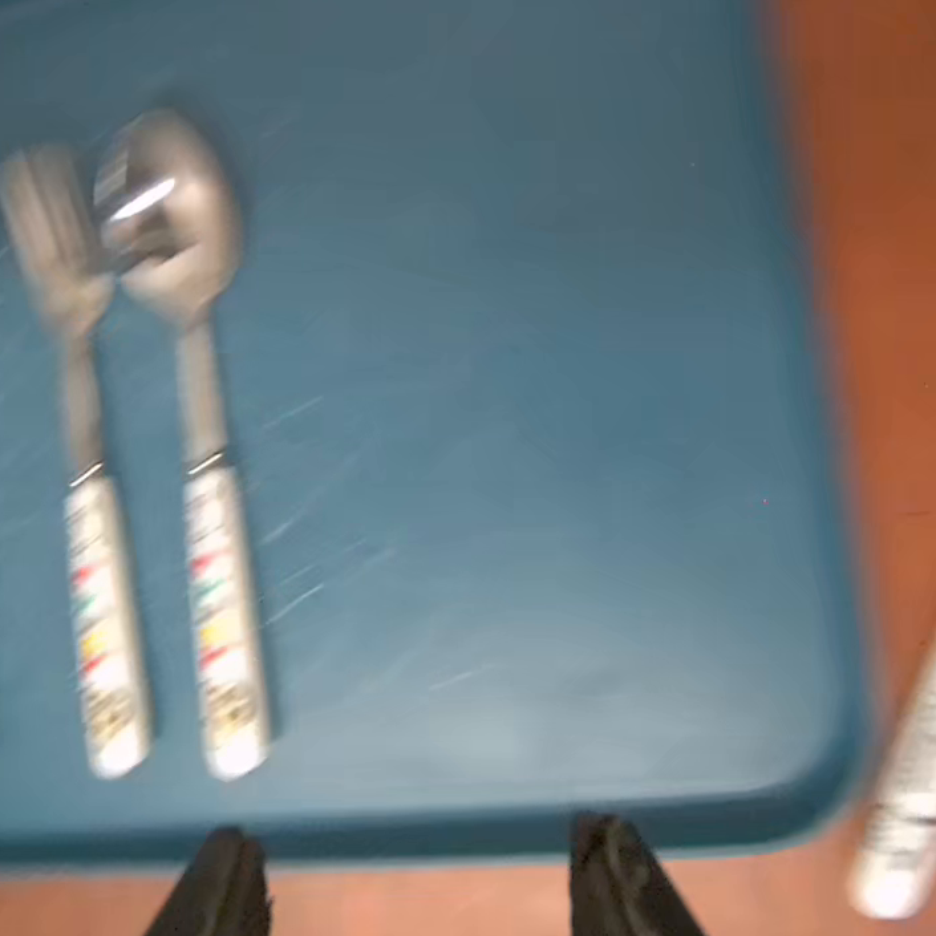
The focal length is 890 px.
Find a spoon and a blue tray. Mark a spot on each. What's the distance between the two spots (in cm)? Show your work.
Spoon: at (166, 210), depth ~ 28.5 cm
Blue tray: at (458, 33), depth ~ 26.9 cm
Offset in the image plane ~ 10.4 cm
Depth offset = 28.5 - 26.9 = 1.6 cm
Straight-line distance = sqrt(offset in the image plane**2 + depth offset**2) = sqrt(10.4**2 + 1.6**2) = 10.5 cm
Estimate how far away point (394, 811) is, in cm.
26.1
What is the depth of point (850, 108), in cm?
24.3
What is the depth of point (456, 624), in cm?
25.9
